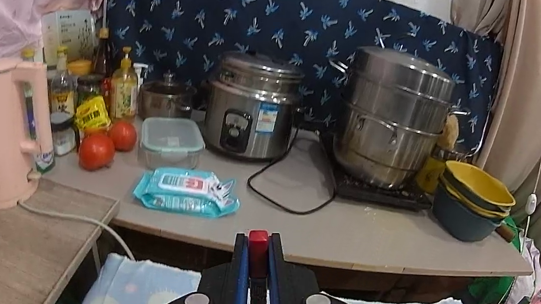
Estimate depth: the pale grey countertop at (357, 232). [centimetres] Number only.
61.8
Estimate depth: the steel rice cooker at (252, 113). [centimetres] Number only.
72.9
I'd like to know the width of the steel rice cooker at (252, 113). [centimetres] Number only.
23.7
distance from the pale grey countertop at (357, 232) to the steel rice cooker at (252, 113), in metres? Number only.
0.366
